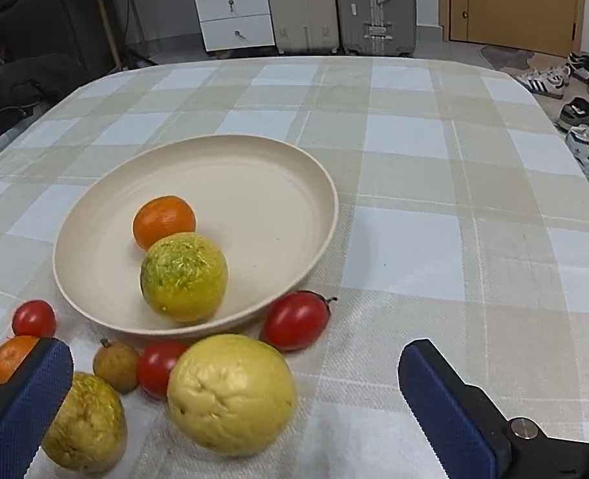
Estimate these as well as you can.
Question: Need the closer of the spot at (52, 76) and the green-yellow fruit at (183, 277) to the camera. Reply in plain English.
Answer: The nearer one is the green-yellow fruit at (183, 277).

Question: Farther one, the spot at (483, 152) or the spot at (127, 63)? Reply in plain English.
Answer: The spot at (127, 63), by depth.

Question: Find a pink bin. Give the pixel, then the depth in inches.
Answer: I can't tell, because I don't see any pink bin.

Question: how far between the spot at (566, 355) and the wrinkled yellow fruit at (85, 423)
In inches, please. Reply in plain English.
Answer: Around 11.1 inches, point to point.

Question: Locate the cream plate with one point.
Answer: (282, 182)

